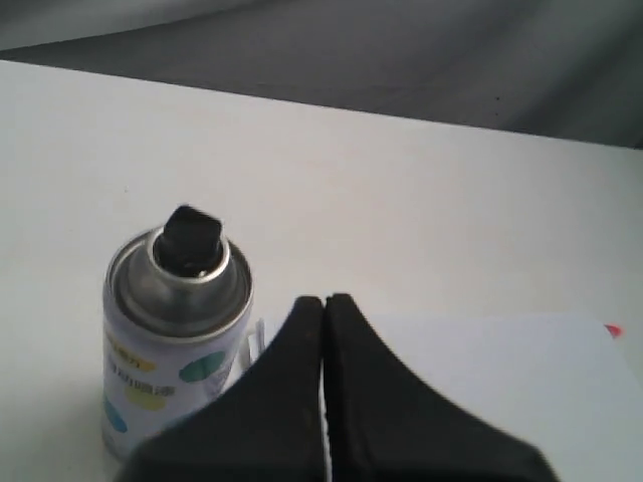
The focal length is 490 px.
If the black nozzle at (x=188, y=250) were slid sideways to the nearer side edge of the photo, which edge would it reach, right or left?
=> left
Placing a thin print of this photo face up on a lightbox and looking down, which side would the black nozzle appear on: right or left?
=> left
